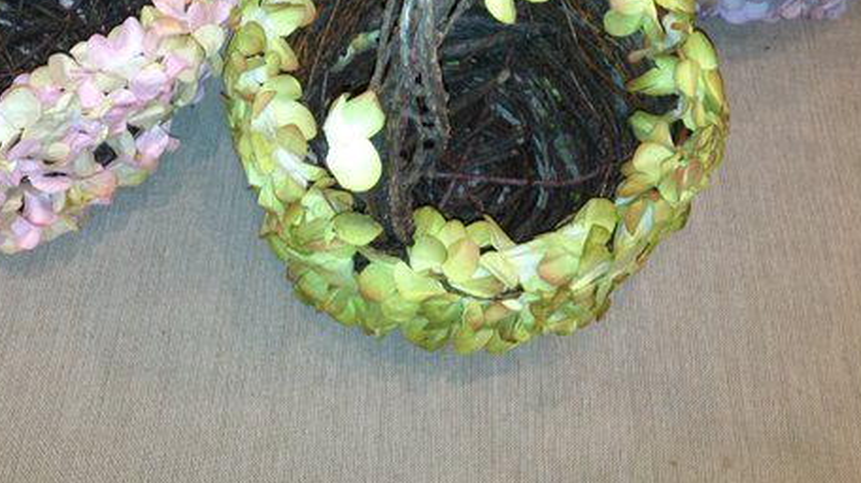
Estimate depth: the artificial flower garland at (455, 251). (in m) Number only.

0.638

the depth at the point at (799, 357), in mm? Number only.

729

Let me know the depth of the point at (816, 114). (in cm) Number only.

80.5

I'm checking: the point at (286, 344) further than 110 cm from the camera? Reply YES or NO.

NO

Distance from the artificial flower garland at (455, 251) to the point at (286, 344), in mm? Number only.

123

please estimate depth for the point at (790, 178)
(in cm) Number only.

78.4

